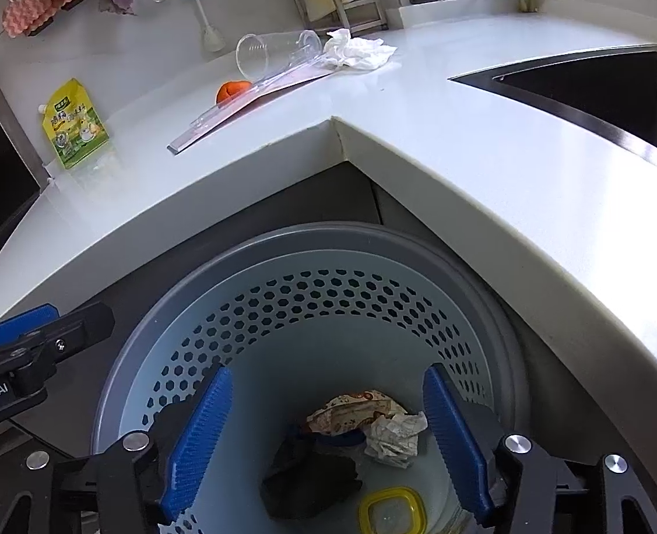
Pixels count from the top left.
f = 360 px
Which is nearer in depth, the printed wrapper at pixel column 348, row 406 or the grey perforated trash bin at pixel column 301, row 252?

The grey perforated trash bin

Which is nearer in depth, the spot at column 358, row 106 or the spot at column 376, row 467?

The spot at column 358, row 106

Which is nearer in depth, the yellow-rimmed lid at pixel column 393, row 522 or the spot at column 127, row 263?

The spot at column 127, row 263

Which is nearer in depth, the spot at column 43, row 221 or the spot at column 314, row 279?

The spot at column 314, row 279

Which is nearer in depth, the spot at column 213, row 271 or the dark rag at pixel column 311, row 488?

The spot at column 213, row 271

Could you check if the spot at column 117, row 308 is closer to the camera than 200 millimetres? Answer yes or no.

No

